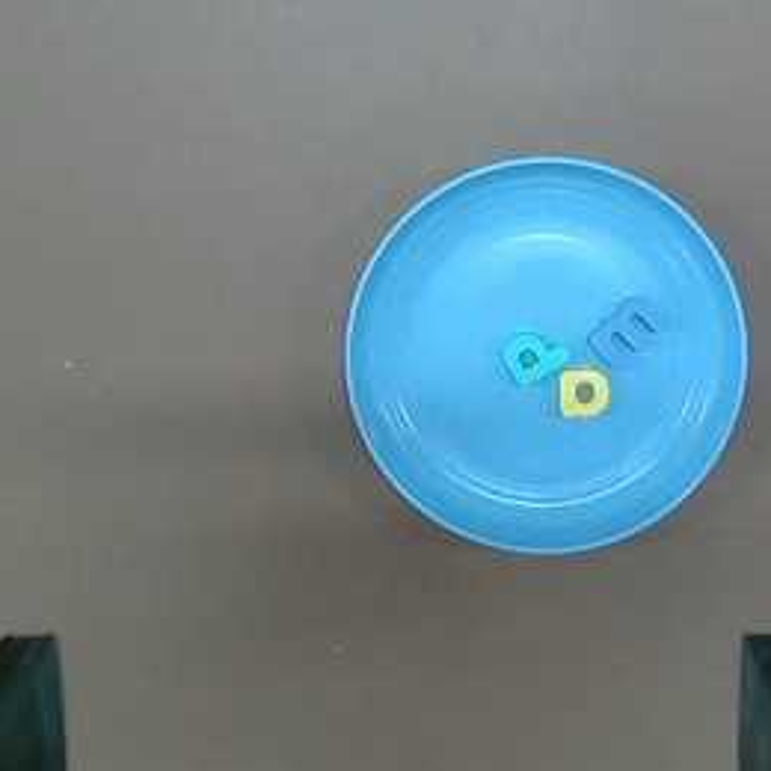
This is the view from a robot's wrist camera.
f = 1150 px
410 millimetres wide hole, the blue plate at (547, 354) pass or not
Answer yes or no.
Yes

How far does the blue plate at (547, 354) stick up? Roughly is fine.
20 millimetres

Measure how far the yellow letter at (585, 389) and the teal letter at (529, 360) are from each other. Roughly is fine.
32 millimetres

